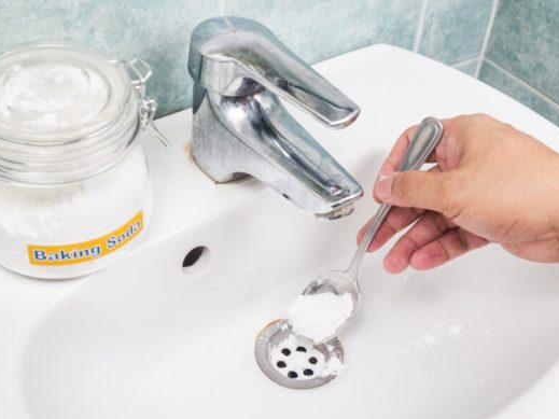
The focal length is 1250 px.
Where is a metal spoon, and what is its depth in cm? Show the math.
Pixel: (350, 274)
Edges: (316, 340), (436, 119)
Size in the image = √((436 − 316)² + (340 − 119)²) = 251 px
Physical size ≈ 16.2 cm
Depth = focal length × physical size / size in the image = 1250 × 16.2 / 251 = 80.7 cm
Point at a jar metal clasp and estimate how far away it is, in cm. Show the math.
Pixel: (147, 105)
Edges: (134, 58), (164, 145)
Size in the image = √((164 − 134)² + (145 − 58)²) = 92 px
Physical size ≈ 5.5 cm
Depth = focal length × physical size / size in the image = 1250 × 5.5 / 92 = 74.7 cm
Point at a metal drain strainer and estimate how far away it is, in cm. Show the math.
Pixel: (296, 358)
Edges: (255, 345), (338, 369)
Size in the image = √((338 − 255)² + (369 − 345)²) = 86 px
Physical size ≈ 5.8 cm
Depth = focal length × physical size / size in the image = 1250 × 5.8 / 86 = 84.3 cm
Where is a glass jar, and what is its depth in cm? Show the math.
Pixel: (52, 157)
Edges: (41, 43), (63, 278)
Size in the image = √((63 − 41)² + (278 − 43)²) = 236 px
Physical size ≈ 13.1 cm
Depth = focal length × physical size / size in the image = 1250 × 13.1 / 236 = 69.4 cm
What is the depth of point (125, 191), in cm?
71.8
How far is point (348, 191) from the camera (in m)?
0.757
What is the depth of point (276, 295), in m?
0.868
